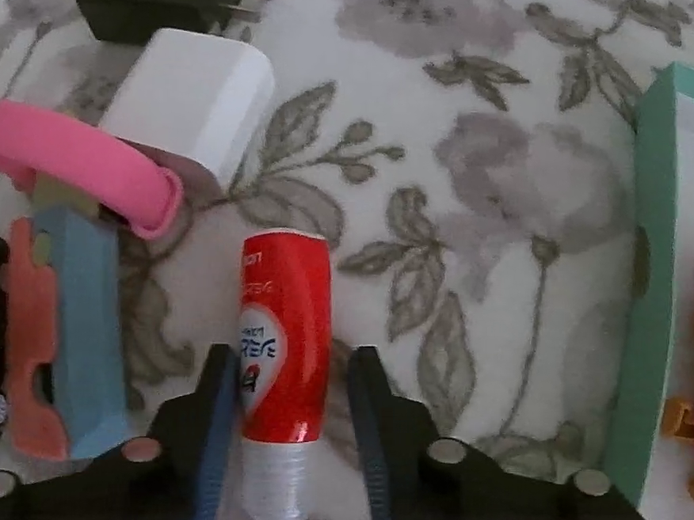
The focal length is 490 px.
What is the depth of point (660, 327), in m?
0.100
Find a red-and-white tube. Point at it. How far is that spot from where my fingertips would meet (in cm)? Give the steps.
Where the fingertips would meet: at (292, 365), depth ≈ 12.9 cm
Red-and-white tube: at (285, 314), depth ≈ 11.2 cm
Ahead = object depth − fingertip depth = 11.2 − 12.9 = -1.7 cm
Right of the fingertips ≈ -0.2 cm
Down from the fingertips ≈ -1.7 cm
Straight-line distance = √(ahead² + right² + down²) = √((-1.7)² + (-0.2)² + (-1.7)²) = 2.4 cm
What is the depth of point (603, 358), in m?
0.122
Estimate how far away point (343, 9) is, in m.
0.169
